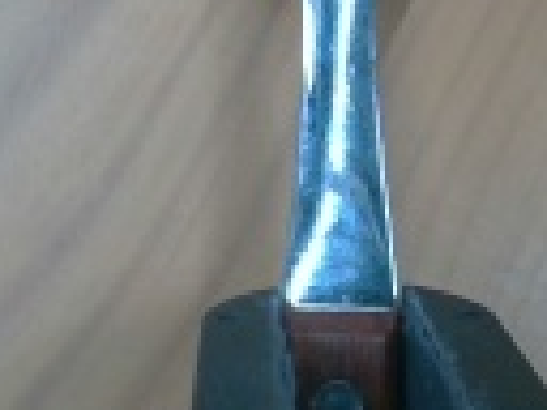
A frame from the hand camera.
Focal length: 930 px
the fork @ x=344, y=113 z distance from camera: 10 cm
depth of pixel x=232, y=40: 12 cm
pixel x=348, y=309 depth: 9 cm
